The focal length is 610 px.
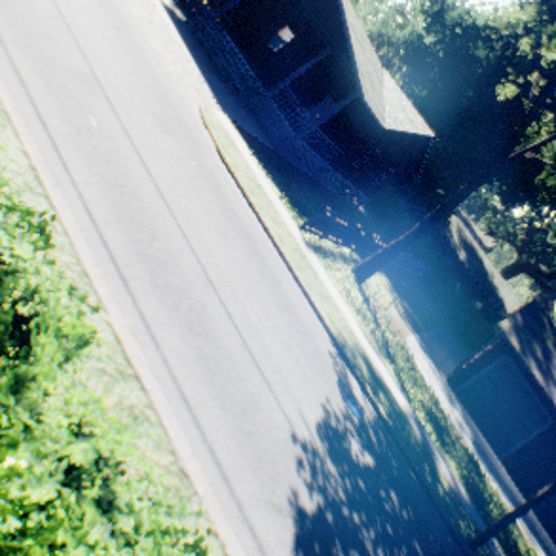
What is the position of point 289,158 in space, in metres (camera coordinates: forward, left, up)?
(27.77, -0.57, 5.56)

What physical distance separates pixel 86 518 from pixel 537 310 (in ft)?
101

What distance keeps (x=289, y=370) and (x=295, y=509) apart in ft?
10.9

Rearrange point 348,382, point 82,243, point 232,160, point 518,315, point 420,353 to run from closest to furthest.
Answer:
point 82,243, point 348,382, point 232,160, point 420,353, point 518,315

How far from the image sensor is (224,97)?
2393cm

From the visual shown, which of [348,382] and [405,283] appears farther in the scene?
[405,283]

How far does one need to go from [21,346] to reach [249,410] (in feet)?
19.9

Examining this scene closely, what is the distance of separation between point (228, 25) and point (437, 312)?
2492 cm

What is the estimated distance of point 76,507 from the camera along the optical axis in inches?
143

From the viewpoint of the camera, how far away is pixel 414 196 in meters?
52.0

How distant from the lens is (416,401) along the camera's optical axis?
65.0ft

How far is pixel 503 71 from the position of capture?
4145cm

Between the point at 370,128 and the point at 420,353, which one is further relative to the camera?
the point at 370,128

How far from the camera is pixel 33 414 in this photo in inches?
147

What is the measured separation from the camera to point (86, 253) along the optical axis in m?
8.77

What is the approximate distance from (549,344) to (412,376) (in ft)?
36.2

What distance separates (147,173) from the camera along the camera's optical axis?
12235mm

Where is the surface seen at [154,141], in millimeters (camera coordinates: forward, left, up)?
(13706, 2634, 3064)

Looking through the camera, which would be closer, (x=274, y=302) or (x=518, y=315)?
(x=274, y=302)

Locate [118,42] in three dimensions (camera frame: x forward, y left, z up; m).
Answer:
(15.88, 4.06, 6.14)

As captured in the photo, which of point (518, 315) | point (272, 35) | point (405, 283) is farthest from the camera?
point (405, 283)

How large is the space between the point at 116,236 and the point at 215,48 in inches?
743

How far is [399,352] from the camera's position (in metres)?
22.9
